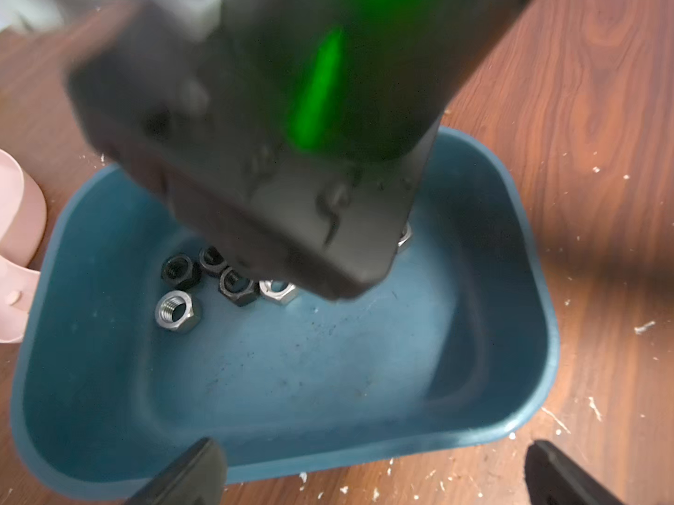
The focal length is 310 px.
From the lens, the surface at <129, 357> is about 8.2 in away.
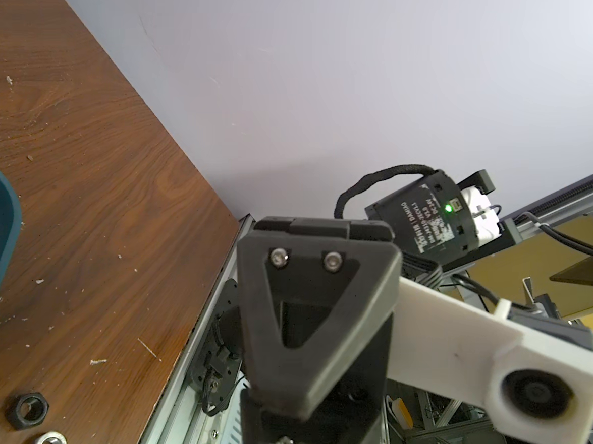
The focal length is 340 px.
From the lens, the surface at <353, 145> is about 24.4 in away.
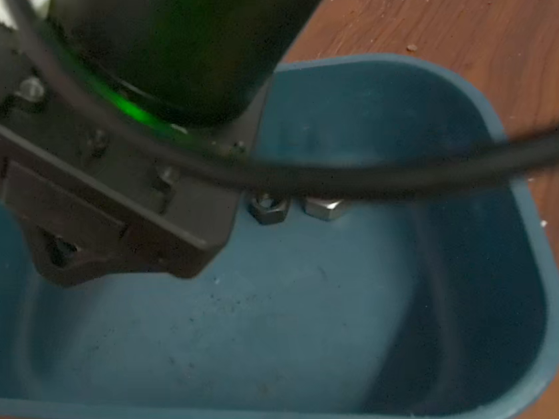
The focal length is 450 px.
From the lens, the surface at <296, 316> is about 9.4 in away.
